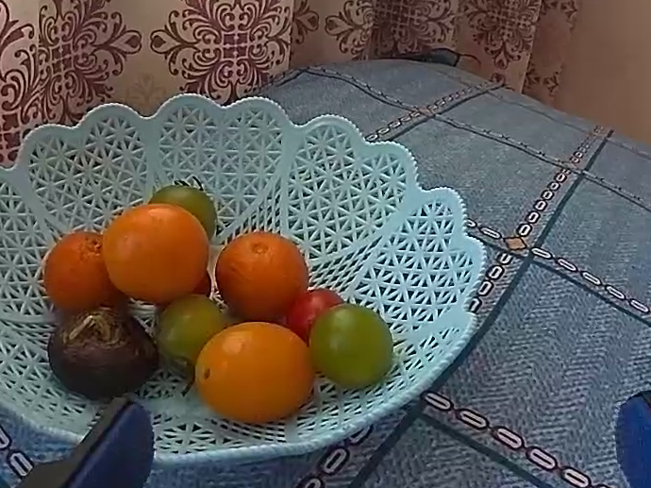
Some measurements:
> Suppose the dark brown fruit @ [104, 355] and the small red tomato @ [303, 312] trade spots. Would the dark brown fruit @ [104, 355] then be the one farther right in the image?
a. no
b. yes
b
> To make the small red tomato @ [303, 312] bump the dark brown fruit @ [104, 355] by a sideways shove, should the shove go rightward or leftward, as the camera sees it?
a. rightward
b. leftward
b
